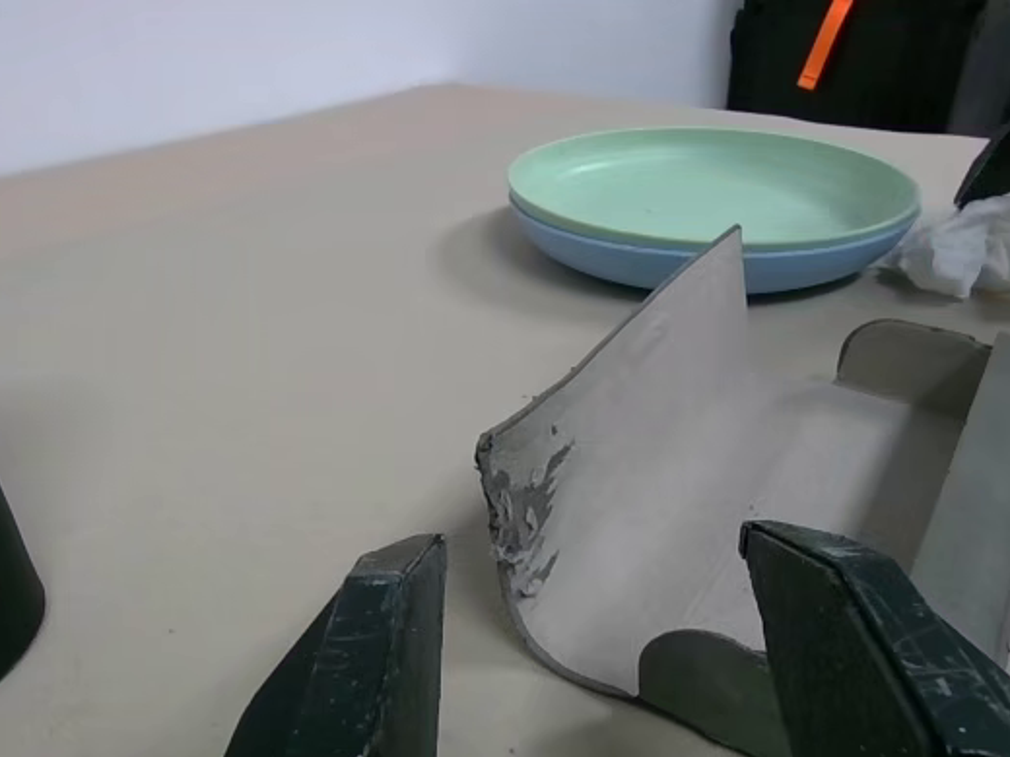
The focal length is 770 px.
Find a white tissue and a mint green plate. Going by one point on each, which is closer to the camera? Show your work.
White tissue: pixel (981, 247), depth ≈ 29.2 cm
Mint green plate: pixel (814, 193), depth ≈ 39.3 cm
Comparison: 29.2 < 39.3
Answer: white tissue
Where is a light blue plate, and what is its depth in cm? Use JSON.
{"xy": [641, 266], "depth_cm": 29.4}
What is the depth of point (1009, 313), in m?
0.300
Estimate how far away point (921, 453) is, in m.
0.216
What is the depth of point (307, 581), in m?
0.180
